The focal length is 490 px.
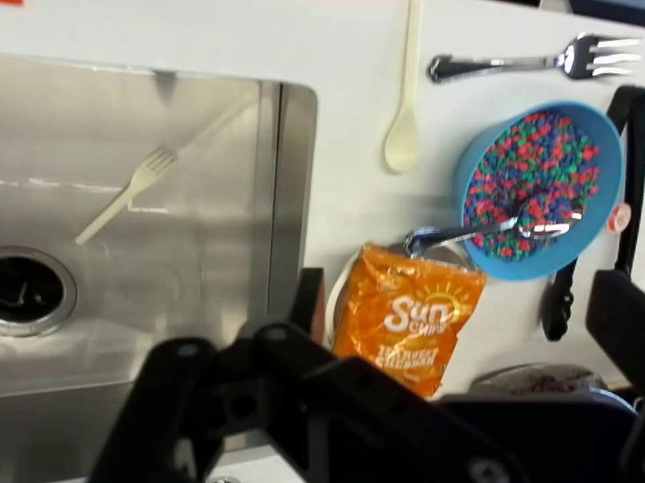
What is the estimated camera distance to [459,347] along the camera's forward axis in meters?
0.57

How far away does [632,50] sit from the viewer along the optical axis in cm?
47.6

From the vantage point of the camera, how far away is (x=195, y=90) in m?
0.56

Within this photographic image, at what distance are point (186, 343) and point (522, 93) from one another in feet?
1.47

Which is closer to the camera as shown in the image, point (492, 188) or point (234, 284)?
point (492, 188)

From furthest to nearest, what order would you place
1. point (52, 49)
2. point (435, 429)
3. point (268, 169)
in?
point (268, 169)
point (52, 49)
point (435, 429)

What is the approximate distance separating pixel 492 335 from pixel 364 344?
234 millimetres

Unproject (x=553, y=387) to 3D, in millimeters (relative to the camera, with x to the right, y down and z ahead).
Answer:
(261, 166, 539)

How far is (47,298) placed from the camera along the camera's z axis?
0.62 metres

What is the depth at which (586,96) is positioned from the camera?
0.48m

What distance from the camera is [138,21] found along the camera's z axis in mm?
362

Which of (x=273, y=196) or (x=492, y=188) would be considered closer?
(x=492, y=188)

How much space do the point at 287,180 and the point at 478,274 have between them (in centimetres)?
22.4

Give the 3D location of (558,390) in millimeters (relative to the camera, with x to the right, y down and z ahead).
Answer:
(264, 168, 532)

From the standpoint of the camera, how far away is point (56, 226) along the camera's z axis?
0.58 m

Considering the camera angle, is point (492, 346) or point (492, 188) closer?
point (492, 188)

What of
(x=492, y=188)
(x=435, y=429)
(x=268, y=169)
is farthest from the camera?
(x=268, y=169)

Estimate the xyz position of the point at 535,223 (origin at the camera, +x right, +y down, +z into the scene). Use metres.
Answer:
(0.212, -0.018, 0.474)

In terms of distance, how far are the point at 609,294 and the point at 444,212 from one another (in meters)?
0.36

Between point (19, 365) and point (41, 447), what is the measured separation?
107 mm

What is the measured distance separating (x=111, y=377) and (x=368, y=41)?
53.9 centimetres

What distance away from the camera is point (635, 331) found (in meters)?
0.13

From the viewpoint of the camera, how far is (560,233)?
479 millimetres
